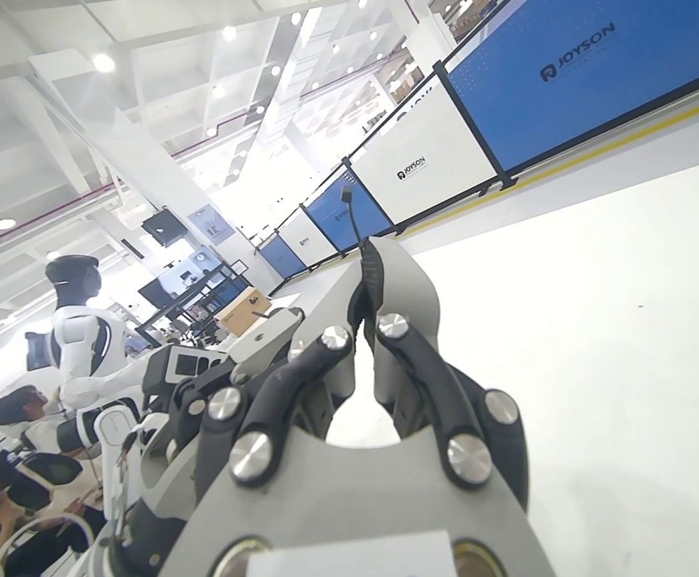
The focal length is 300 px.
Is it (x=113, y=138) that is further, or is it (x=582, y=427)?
(x=113, y=138)

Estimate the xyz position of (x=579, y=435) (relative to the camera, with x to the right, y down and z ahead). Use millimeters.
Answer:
(160, 101, 194)

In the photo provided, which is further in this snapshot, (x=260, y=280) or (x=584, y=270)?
(x=260, y=280)

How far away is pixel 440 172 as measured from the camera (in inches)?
91.79

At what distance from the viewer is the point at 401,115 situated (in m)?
2.189

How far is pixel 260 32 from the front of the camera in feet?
16.626

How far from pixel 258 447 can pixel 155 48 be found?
21.189ft

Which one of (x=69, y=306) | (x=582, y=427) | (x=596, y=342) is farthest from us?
(x=69, y=306)

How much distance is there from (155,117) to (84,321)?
5.861 metres

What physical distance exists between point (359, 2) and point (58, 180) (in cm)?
705.7

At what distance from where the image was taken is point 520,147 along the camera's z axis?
185.4 cm

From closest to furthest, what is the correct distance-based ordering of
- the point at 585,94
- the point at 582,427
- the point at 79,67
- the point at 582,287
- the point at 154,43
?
the point at 582,427 < the point at 582,287 < the point at 585,94 < the point at 79,67 < the point at 154,43

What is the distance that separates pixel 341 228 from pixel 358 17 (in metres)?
6.191

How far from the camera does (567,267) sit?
0.308 m

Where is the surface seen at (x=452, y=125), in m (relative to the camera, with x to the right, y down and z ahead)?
(0.806, -1.262, 2.015)

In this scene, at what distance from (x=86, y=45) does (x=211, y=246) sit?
2.889m

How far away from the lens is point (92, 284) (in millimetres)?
1394

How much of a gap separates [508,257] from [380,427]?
0.294 meters

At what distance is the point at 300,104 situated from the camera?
21.481ft

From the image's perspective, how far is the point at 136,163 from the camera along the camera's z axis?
159.39 inches

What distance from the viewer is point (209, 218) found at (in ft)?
14.607

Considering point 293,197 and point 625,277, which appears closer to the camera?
point 625,277

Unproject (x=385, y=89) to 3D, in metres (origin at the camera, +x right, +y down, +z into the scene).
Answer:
(0.968, -5.114, 6.707)
